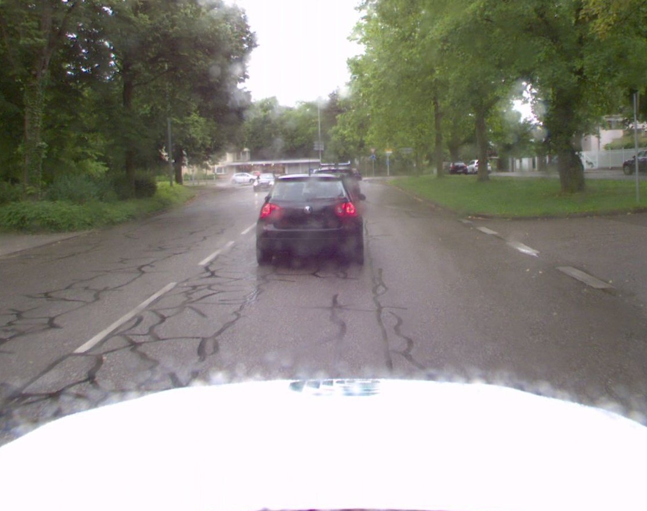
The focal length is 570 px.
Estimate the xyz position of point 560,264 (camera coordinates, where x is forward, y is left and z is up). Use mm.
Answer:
(8734, -3602, -103)

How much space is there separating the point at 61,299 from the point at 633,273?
292 inches

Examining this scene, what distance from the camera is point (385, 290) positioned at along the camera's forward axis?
7.34 meters

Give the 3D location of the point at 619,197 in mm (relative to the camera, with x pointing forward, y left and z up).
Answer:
(16601, -8746, 1716)

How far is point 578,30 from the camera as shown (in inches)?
582

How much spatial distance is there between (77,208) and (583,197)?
51.3ft

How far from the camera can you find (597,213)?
14958 millimetres

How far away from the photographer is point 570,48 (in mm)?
17180

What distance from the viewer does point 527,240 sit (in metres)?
11.3

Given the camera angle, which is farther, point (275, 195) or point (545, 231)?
point (545, 231)

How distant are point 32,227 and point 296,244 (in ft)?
37.4

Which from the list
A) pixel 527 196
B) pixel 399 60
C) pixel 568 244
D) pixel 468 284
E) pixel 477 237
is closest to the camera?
pixel 468 284

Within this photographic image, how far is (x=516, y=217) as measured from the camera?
53.2 feet

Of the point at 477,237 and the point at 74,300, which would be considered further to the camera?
the point at 477,237

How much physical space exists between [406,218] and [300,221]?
8852 mm

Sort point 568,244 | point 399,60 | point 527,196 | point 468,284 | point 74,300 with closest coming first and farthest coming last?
point 74,300 < point 468,284 < point 568,244 < point 527,196 < point 399,60

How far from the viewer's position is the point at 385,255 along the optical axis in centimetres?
992

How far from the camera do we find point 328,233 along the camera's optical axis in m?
8.57

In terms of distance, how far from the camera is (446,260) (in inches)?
365

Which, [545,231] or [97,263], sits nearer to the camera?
[97,263]

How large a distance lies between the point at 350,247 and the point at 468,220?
846 centimetres

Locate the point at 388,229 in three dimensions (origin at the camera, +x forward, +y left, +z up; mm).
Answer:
(13997, -1603, 668)

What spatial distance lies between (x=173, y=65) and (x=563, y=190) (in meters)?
17.6
